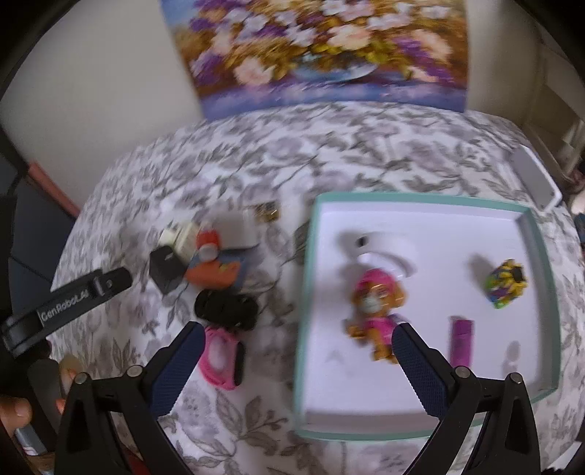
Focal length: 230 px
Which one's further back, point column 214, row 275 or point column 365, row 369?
point column 214, row 275
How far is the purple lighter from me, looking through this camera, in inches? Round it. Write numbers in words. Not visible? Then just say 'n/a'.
six inches
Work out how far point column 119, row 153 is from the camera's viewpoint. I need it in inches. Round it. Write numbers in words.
twenty-three inches
